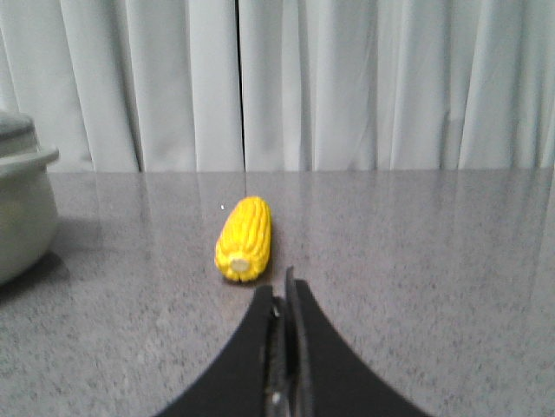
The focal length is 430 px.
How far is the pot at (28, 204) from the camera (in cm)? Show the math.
Real size ≈ 14.7 cm
Edge pixels: (29, 117), (29, 266)
Apparent size = 266 − 117 = 149 px
Distance = focal length × real size ÷ apparent size = 430 × 14.7 ÷ 149 = 42.4 cm
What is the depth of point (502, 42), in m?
0.700
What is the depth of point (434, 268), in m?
0.418
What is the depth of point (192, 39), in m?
0.723
